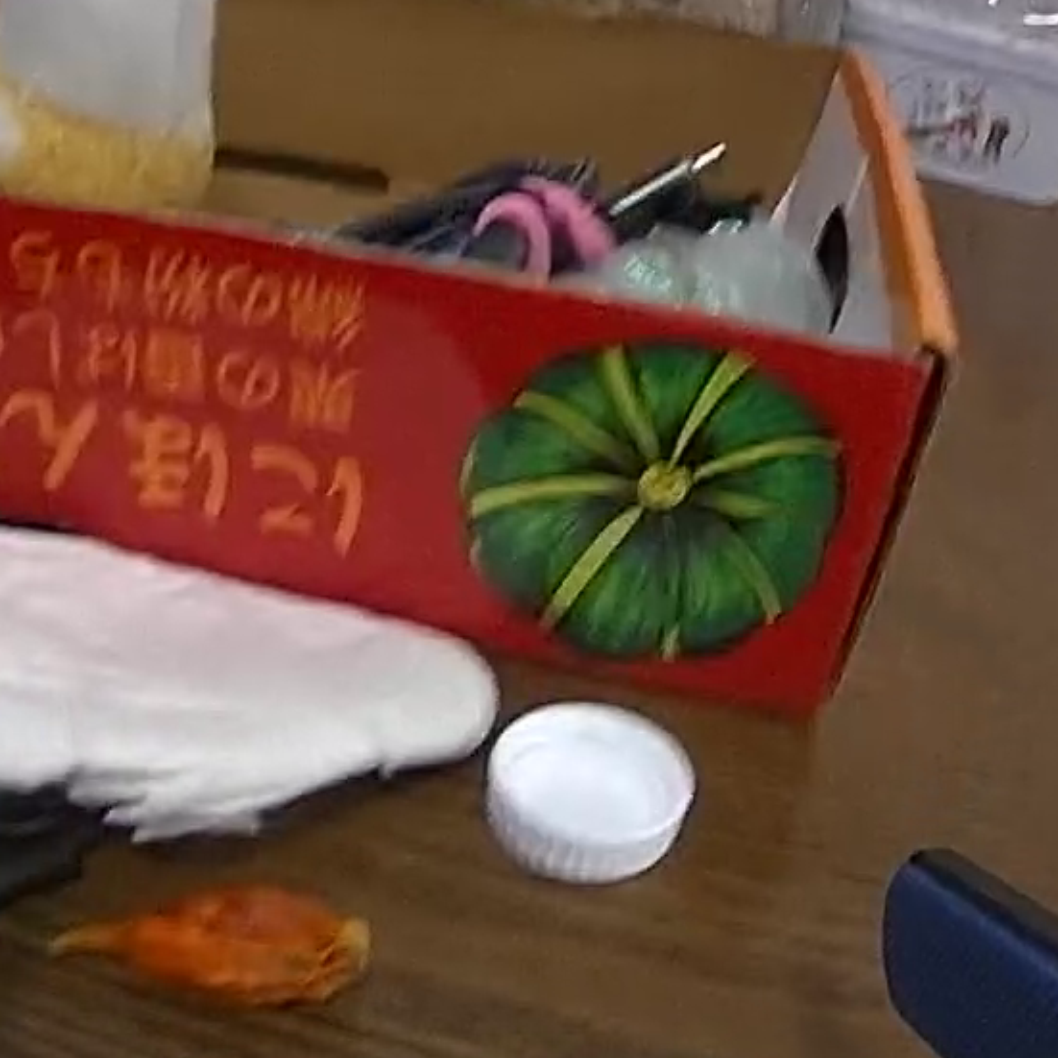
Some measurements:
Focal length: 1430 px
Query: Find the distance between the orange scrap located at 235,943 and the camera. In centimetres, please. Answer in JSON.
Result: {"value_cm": 17.2}
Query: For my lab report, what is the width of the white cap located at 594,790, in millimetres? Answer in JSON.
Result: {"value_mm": 32}
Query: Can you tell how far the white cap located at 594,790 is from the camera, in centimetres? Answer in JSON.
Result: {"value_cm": 20.7}
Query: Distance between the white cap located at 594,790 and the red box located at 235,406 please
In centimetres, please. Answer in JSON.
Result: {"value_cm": 8.3}
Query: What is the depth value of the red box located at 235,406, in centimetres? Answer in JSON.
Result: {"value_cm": 22.8}
